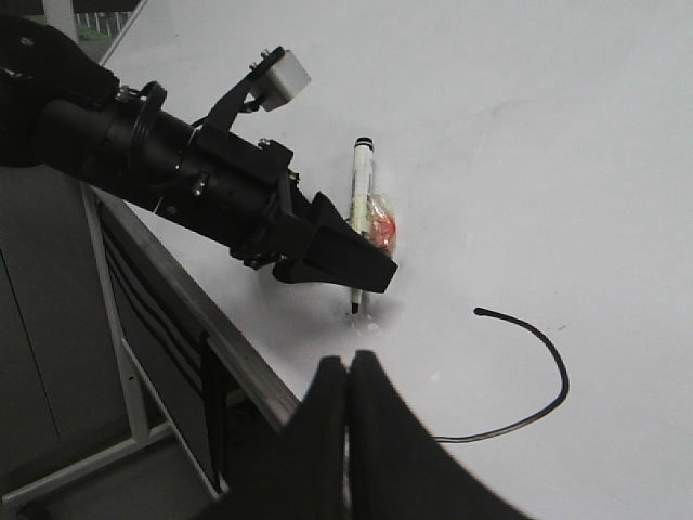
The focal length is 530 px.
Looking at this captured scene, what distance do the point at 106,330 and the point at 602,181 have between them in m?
1.036

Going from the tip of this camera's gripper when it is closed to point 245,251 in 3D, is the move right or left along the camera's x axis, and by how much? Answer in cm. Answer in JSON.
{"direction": "left", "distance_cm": 5.9}

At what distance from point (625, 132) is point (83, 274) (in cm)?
96.6

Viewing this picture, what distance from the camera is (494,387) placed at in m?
0.302

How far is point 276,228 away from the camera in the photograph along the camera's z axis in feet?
0.884

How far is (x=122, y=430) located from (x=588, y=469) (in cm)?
121.9

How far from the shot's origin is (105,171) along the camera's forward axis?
263mm

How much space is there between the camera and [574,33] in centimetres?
35.9

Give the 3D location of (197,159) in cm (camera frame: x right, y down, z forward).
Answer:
(-7.7, -4.5, 26.8)

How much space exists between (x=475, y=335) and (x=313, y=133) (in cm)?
24.8

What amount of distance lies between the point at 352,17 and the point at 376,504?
20.04 inches

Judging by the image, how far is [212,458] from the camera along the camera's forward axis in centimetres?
72.7

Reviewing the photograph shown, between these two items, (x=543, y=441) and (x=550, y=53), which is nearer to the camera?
(x=543, y=441)

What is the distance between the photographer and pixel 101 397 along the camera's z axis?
1.167 metres

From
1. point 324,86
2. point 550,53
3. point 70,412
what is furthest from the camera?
point 70,412

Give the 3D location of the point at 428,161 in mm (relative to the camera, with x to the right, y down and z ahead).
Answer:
(57, -64, 390)

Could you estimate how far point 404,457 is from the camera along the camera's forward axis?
0.074m

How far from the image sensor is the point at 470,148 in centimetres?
37.3

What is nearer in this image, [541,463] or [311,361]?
[541,463]

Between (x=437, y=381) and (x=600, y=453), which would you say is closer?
(x=600, y=453)

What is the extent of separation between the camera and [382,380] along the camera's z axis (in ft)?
0.322

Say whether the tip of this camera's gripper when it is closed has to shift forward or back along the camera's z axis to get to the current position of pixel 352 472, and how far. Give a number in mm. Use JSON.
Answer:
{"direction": "back", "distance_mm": 25}

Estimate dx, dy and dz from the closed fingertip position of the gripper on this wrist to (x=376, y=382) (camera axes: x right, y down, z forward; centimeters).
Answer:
(0.4, -0.7, -2.1)

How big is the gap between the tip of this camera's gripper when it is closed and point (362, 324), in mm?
251

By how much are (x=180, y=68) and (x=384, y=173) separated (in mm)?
394

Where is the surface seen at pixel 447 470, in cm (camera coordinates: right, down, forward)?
(1.3, 3.0, 7.1)

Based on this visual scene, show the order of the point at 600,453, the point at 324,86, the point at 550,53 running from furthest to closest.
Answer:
the point at 324,86
the point at 550,53
the point at 600,453
